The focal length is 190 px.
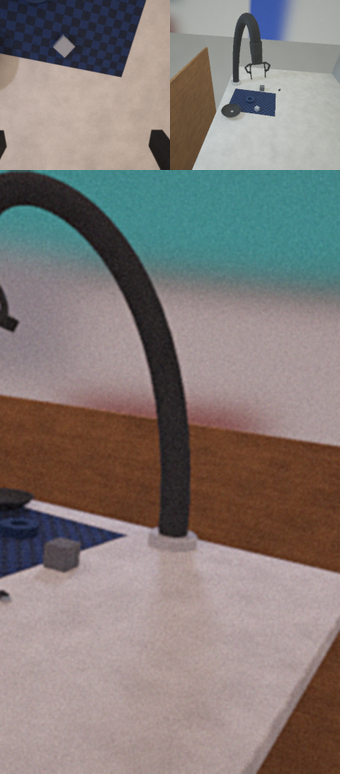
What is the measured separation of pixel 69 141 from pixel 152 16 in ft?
1.04

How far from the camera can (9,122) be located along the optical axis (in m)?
0.39

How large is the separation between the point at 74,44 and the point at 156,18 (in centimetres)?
16.5

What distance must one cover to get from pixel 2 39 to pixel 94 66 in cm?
17.5

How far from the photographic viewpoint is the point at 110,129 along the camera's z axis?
1.425ft

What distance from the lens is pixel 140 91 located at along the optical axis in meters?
0.41

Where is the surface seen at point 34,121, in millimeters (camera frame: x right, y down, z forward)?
(-106, 76, 395)

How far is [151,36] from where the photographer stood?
37.1cm

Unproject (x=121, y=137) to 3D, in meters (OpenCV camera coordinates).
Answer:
(0.086, 0.126, 0.447)

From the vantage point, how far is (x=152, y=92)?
1.369ft

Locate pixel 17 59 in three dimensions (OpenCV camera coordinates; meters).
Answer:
(-0.125, -0.046, 0.345)

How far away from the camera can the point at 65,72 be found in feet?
1.21

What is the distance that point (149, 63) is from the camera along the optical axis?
391 mm

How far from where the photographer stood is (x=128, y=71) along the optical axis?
38.9 cm

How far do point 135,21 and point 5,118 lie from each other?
12.58 inches

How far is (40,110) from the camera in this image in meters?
0.39
